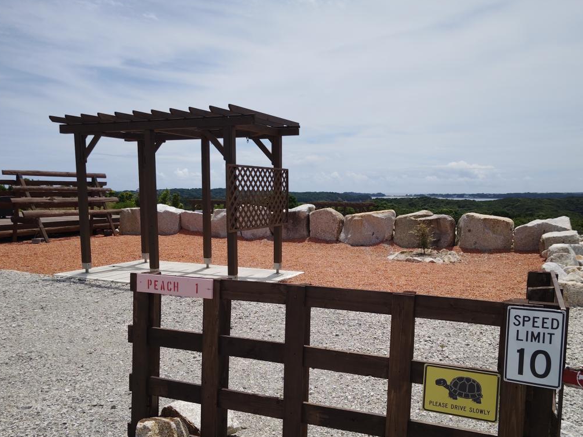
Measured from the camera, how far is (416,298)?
2949 millimetres

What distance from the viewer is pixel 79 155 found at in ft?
34.6

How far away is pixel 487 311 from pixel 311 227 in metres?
12.8

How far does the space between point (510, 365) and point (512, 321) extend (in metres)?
0.24

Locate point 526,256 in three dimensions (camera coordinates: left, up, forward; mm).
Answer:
(-5638, -913, 12401)

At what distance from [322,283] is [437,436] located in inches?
243

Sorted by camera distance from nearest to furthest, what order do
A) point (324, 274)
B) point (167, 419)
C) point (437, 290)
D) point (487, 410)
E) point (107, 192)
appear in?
point (487, 410) → point (167, 419) → point (437, 290) → point (324, 274) → point (107, 192)

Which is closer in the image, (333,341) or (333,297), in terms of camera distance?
(333,297)

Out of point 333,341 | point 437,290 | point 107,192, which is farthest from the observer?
point 107,192

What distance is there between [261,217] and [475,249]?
20.5 feet

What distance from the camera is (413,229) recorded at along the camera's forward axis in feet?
45.6

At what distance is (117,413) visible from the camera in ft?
13.9

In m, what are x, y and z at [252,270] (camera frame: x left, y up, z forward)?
(0.78, -1.07, 10.58)

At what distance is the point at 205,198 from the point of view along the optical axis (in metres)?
11.5

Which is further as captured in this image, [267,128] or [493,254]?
[493,254]

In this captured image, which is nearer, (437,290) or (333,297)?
(333,297)

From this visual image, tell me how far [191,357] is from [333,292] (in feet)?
9.22

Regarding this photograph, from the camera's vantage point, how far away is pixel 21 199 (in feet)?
48.9

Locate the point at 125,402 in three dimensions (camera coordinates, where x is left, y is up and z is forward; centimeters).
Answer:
(143, -159, 445)

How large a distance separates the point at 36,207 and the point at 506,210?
38.5 metres

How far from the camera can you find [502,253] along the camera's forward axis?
1298cm

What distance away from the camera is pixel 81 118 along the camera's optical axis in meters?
10.3

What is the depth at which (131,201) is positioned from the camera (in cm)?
2305
